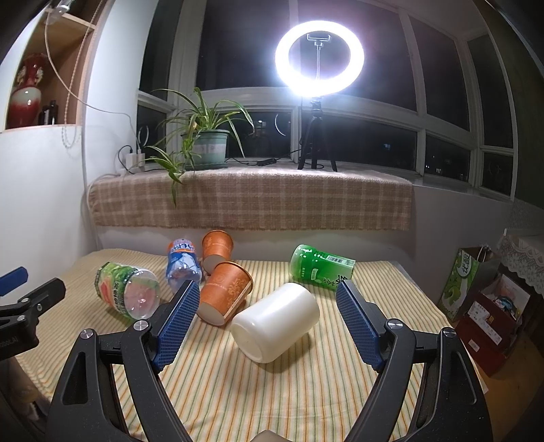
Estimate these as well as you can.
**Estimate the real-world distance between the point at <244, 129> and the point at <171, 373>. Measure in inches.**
48.2 in

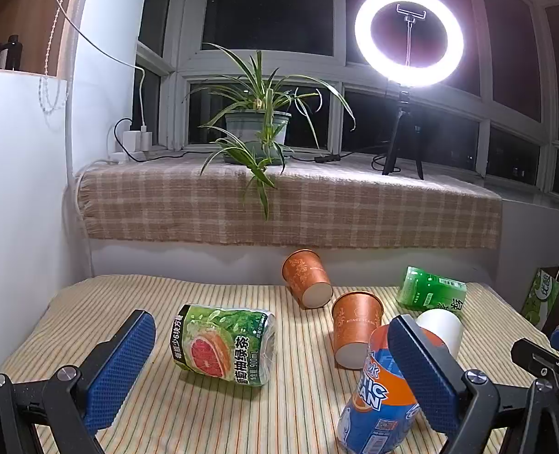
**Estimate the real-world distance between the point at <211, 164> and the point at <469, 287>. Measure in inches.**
23.5 in

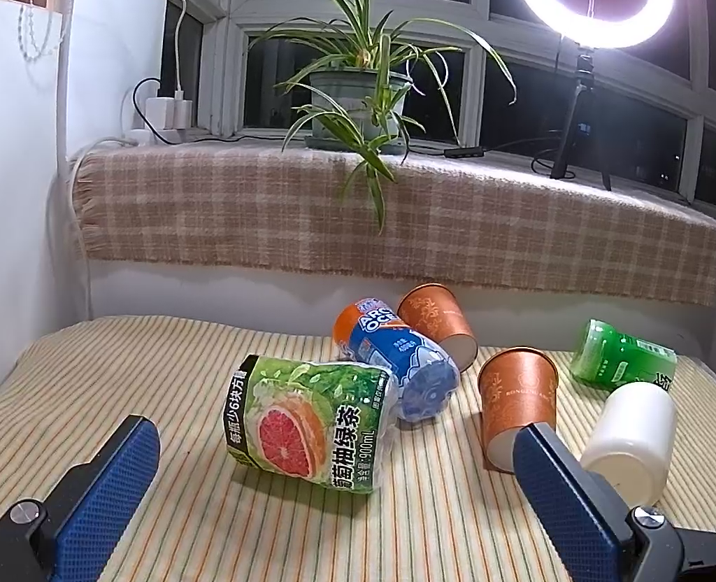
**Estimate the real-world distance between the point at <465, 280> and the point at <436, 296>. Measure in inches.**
3.0 in

